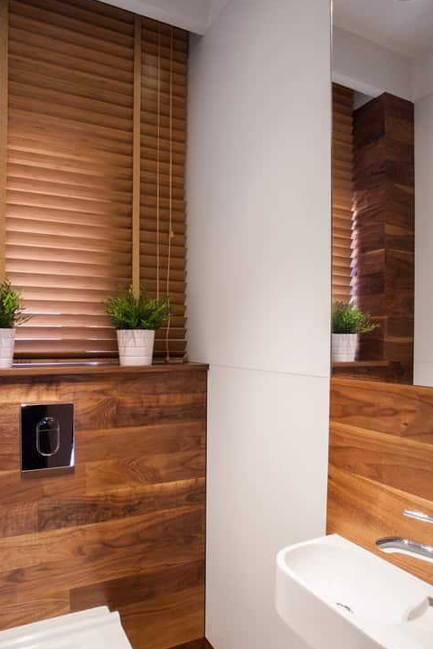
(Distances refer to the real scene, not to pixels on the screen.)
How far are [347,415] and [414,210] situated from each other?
501mm

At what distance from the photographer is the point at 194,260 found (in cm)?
197

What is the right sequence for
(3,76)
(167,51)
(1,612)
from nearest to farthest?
(1,612) < (3,76) < (167,51)

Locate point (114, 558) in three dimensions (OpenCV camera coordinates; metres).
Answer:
(-0.37, 0.84, 1.59)

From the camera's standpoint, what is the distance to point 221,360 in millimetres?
1715

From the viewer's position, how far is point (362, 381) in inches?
43.8

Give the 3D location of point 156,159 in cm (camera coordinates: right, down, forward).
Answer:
(-26, -70, 200)

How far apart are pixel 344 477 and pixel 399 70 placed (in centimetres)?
97

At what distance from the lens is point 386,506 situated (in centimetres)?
103

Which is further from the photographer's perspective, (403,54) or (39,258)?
(39,258)

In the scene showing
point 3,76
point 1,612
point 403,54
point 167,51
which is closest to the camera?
point 403,54

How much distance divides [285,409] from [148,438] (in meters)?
0.58

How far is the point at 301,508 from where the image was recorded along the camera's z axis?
1282 mm

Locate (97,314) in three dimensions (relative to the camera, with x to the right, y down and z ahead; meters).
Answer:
(-0.48, -0.04, 1.84)

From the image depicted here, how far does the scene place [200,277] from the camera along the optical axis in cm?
191

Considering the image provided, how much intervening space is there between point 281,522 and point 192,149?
154cm

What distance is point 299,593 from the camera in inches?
34.9

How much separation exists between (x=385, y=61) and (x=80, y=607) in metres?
1.87

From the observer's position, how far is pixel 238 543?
1.55 m

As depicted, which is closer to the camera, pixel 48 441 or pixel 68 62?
pixel 48 441

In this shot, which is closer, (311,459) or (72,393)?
(311,459)

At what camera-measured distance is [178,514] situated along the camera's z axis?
1.73 meters

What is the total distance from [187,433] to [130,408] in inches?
10.3
